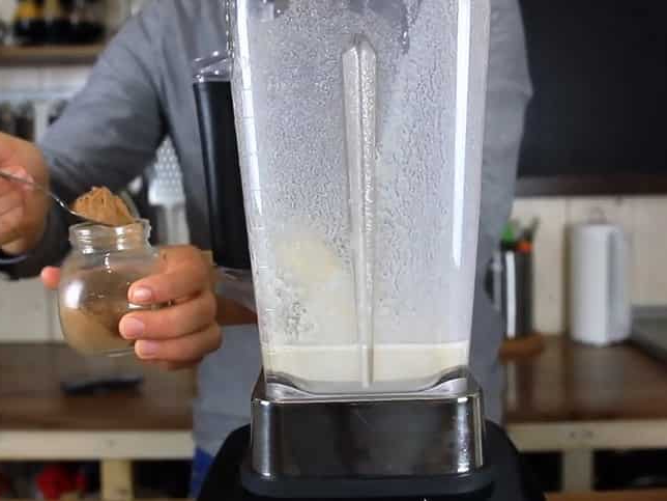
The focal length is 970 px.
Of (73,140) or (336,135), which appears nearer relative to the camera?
(336,135)

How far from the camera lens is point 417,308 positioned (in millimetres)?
575

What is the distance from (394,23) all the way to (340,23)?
3cm

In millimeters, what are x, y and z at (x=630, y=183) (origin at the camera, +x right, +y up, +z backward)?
(562, 128, -1841)

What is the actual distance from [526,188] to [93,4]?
2.91ft

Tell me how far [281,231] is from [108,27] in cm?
142

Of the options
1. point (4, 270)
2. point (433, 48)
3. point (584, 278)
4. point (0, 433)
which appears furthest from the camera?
point (584, 278)

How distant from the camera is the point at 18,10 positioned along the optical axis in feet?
5.91

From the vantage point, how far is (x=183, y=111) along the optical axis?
1029 mm

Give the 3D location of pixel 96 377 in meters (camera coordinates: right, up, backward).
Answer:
(-0.39, -0.21, -1.60)

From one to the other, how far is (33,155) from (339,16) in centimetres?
38

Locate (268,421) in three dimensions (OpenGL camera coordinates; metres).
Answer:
(-0.04, -0.10, -0.57)

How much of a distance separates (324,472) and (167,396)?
38.4 inches

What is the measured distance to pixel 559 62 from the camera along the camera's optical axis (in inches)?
71.6

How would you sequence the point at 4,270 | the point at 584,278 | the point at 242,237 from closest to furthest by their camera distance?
the point at 242,237
the point at 4,270
the point at 584,278

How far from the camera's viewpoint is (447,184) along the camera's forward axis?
569 millimetres

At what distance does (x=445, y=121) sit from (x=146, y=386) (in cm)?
111

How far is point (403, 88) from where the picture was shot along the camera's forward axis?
55cm

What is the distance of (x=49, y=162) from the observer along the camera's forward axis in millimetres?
902

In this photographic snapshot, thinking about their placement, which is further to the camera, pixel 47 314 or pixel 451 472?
pixel 47 314

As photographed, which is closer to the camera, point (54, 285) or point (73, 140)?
point (54, 285)

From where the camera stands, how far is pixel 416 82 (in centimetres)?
55

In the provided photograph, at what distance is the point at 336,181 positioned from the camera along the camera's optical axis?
0.56 metres
